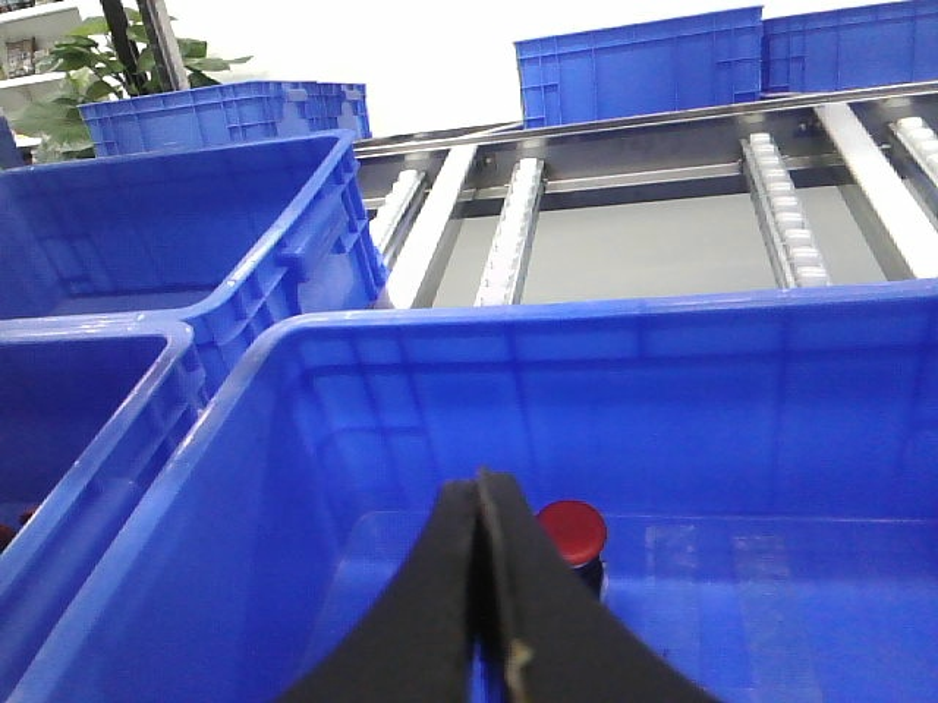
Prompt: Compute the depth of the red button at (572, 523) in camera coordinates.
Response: 37.8 cm

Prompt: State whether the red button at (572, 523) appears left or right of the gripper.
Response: right

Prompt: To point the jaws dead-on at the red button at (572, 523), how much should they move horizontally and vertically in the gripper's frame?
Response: right by 5.2 cm and down by 15.4 cm

